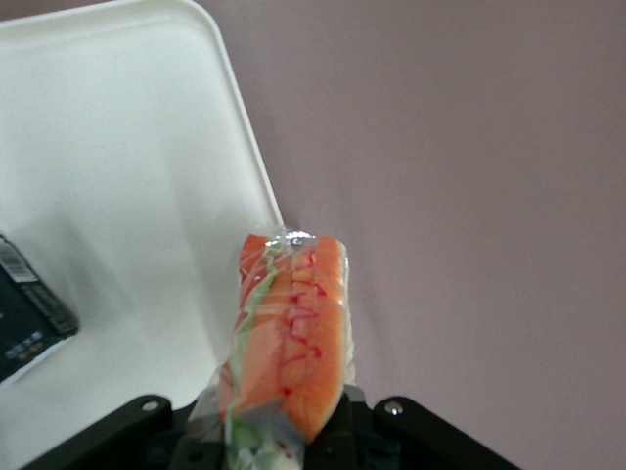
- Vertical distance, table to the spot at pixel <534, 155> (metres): 0.000
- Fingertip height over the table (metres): 0.099
